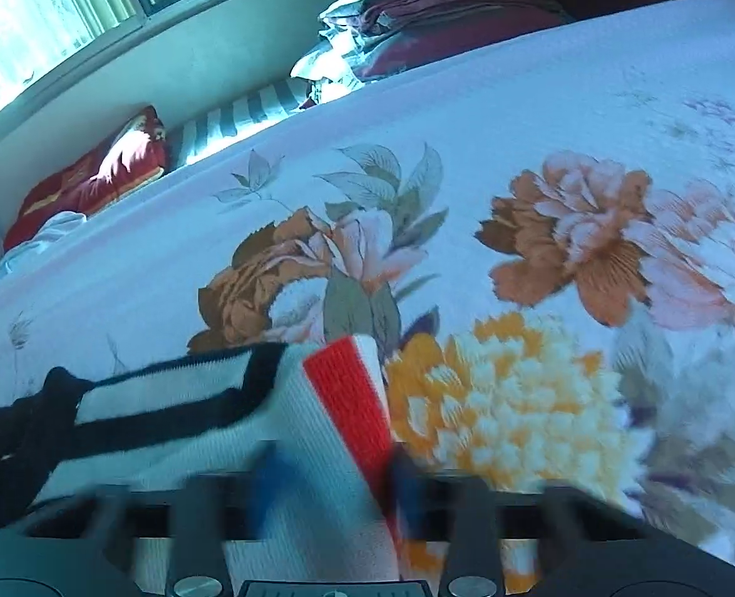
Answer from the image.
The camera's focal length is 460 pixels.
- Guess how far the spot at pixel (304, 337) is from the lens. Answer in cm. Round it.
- Its depth is about 21 centimeters.
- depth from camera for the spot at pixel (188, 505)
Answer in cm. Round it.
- I'd estimate 7 centimeters.
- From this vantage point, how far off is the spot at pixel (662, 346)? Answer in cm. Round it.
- Its depth is about 15 centimeters.
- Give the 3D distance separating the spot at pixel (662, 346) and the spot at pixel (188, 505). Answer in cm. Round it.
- Close to 17 centimeters.
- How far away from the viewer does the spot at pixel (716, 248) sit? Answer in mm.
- It's roughly 170 millimeters from the lens.
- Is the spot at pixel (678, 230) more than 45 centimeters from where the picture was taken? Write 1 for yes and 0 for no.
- 0
